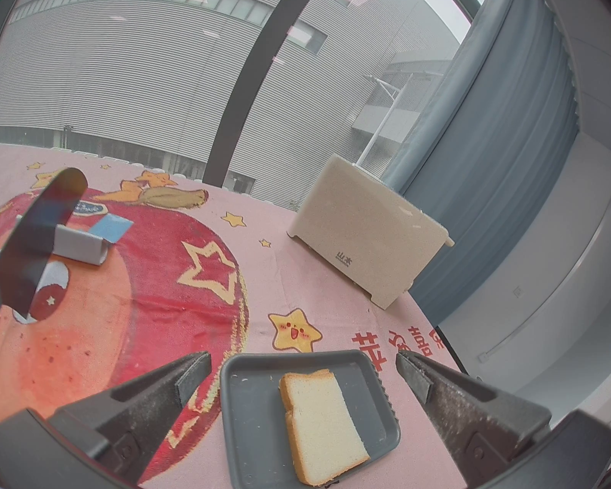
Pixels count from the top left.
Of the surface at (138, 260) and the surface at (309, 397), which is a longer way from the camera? The surface at (138, 260).
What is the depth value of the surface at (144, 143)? Roughly 51.9 centimeters.
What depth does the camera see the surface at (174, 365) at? Roughly 6.9 centimeters.
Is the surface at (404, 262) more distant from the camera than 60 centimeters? No.
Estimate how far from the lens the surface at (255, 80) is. Roughly 48.8 centimeters.
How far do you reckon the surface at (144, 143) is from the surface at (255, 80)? Roughly 40.8 centimeters.
